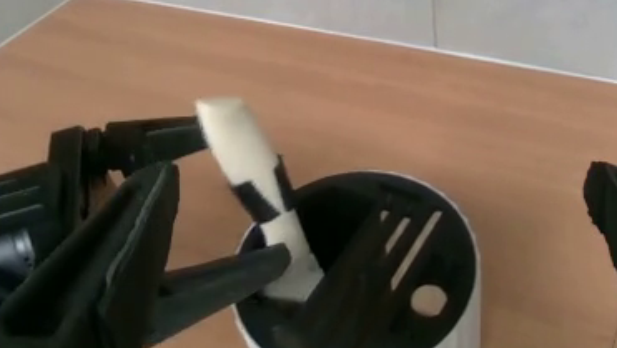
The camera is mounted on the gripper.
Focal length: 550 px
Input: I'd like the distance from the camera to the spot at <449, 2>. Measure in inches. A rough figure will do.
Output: I'd say 27 inches.
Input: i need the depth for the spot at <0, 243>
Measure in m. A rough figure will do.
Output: About 0.27 metres.
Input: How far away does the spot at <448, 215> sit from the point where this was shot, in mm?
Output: Around 329 millimetres.
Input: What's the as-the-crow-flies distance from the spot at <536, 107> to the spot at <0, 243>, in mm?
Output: 600 millimetres
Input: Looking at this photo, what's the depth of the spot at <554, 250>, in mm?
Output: About 514 millimetres from the camera.
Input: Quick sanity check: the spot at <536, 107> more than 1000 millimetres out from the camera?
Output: No
